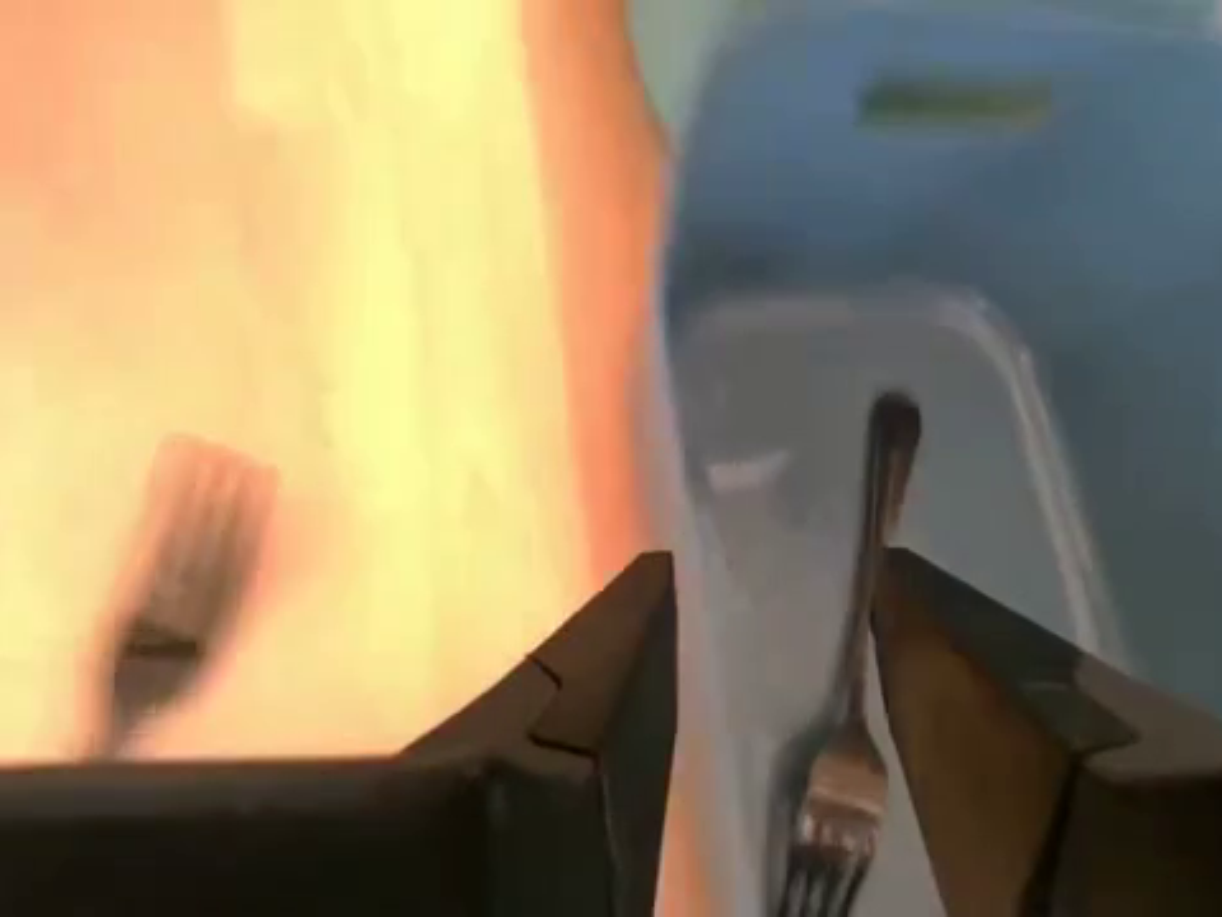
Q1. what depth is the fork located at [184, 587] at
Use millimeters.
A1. About 209mm.

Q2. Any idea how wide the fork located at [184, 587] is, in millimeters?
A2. About 27mm.

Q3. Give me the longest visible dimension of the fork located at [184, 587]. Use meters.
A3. About 0.068m.

